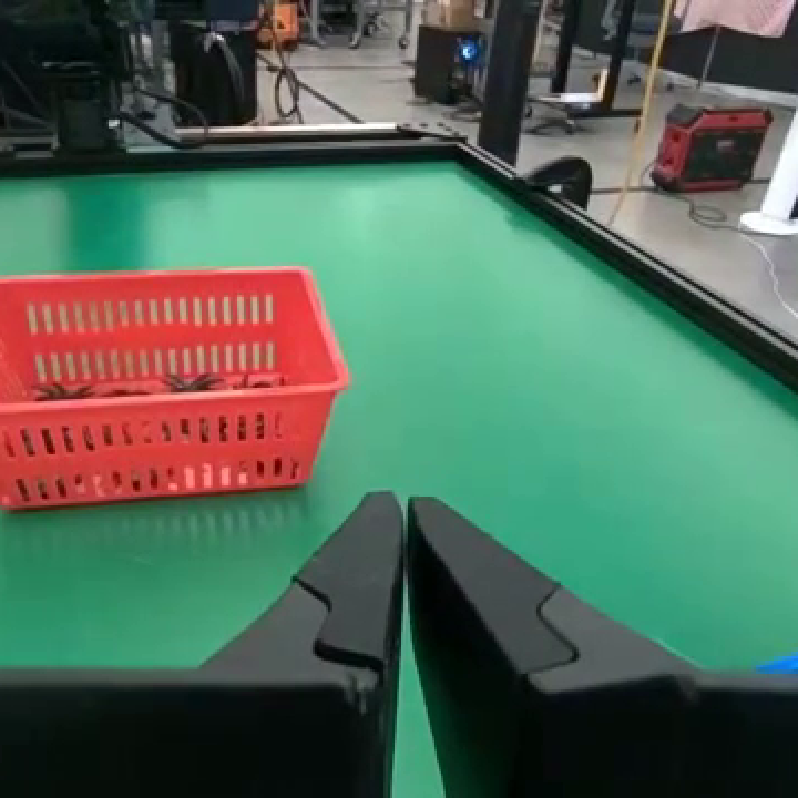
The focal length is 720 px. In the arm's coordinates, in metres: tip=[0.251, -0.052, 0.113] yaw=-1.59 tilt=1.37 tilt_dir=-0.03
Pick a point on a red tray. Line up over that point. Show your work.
Red tray: pixel (138, 415)
Going straight down, the gripper lands: below the picture
Gap right in the picture ≈ -0.082 m
Gap up in the picture ≈ 0.146 m
Picture right, in the arm's axes = (cos(yaw), sin(yaw)) = (cos(-1.59), sin(-1.59)) = (-0.019, -1.000)
Picture up, in the arm's axes = (-sin(yaw), cos(yaw)) = (1.000, -0.019)
Move = gap right × picture right + gap up × picture up = -0.082 × (-0.019, -1.000) + 0.146 × (1.000, -0.019) = (0.148, 0.079) m
Goal = tip + move = (0.251, -0.052) + (0.148, 0.079) = (0.399, 0.027) m
Length of the move = √(0.148² + 0.079²) = 0.168 m
Already lined up (within 0.02 m)? 0.168 ≥ 0.02, so no
